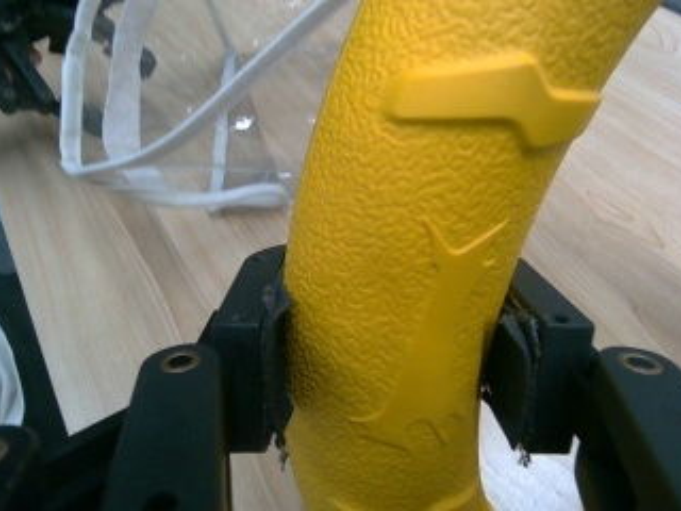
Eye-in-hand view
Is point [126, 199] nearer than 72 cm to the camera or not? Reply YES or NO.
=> YES.
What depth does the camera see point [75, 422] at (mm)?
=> 291
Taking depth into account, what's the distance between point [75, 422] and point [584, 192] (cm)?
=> 37.9
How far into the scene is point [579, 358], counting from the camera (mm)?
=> 75
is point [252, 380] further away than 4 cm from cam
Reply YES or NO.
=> YES.
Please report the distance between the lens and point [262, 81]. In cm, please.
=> 44.1
